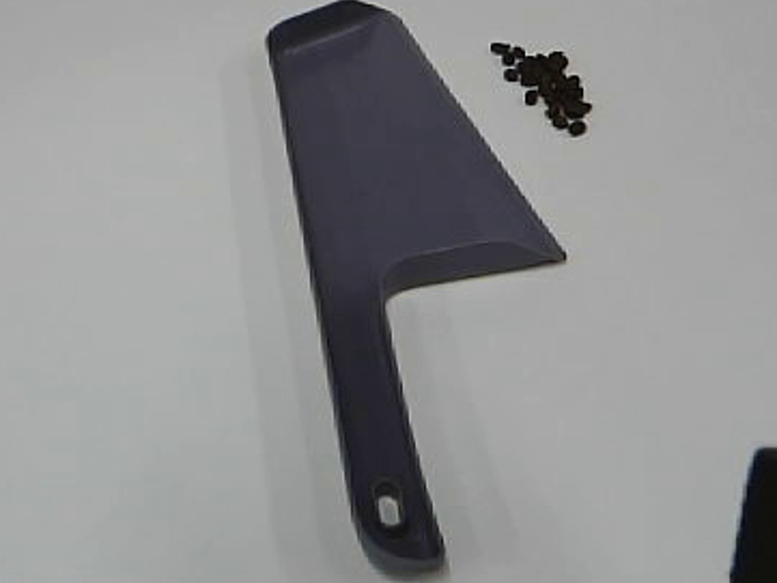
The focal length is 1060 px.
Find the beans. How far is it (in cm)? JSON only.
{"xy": [543, 87], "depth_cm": 57.9}
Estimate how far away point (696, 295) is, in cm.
47.6
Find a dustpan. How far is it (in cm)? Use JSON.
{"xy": [392, 192], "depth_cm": 52.8}
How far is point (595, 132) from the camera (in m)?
0.55
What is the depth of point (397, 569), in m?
0.40
